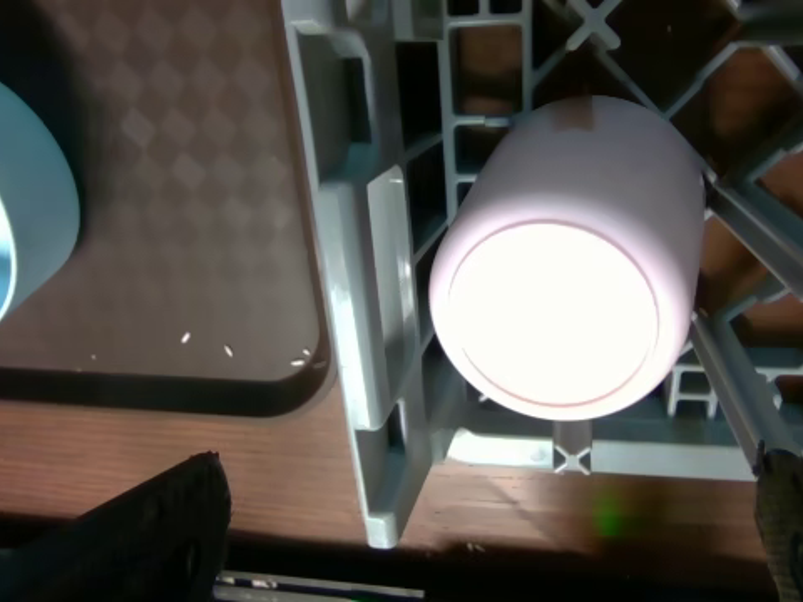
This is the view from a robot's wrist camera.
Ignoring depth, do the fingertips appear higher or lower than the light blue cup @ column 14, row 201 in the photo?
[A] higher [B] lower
[B]

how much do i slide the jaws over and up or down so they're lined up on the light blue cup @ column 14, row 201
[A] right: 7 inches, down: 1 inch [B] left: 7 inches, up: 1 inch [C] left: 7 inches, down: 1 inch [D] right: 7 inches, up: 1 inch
[B]

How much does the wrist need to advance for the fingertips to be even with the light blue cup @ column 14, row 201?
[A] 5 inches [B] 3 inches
[A]

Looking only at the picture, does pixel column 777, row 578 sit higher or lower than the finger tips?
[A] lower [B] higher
[A]

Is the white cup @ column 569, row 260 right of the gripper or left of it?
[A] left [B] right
[B]

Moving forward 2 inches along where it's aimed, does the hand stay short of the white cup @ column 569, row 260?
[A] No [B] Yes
[A]

